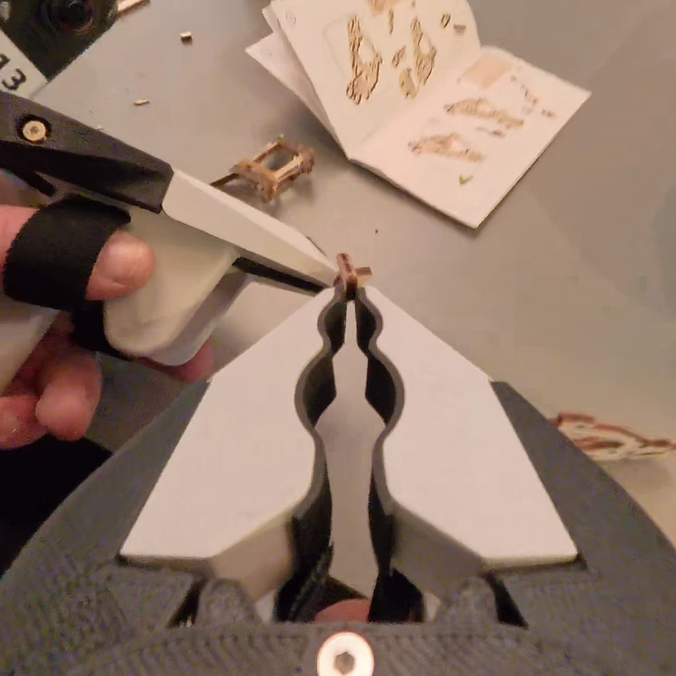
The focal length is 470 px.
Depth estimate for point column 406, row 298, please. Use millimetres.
It's 246 millimetres away.
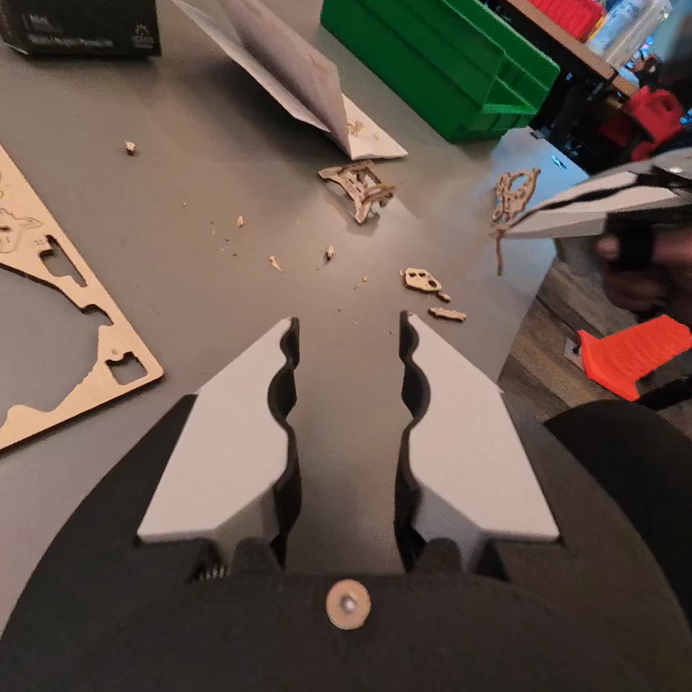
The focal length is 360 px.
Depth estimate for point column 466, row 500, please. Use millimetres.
It's 66 millimetres away.
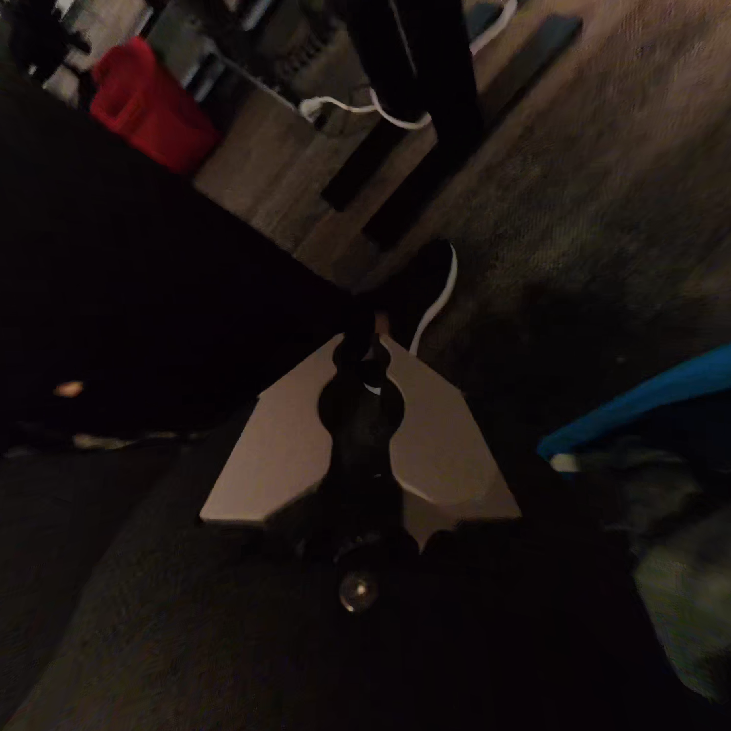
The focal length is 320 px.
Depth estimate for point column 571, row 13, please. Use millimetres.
It's 646 millimetres away.
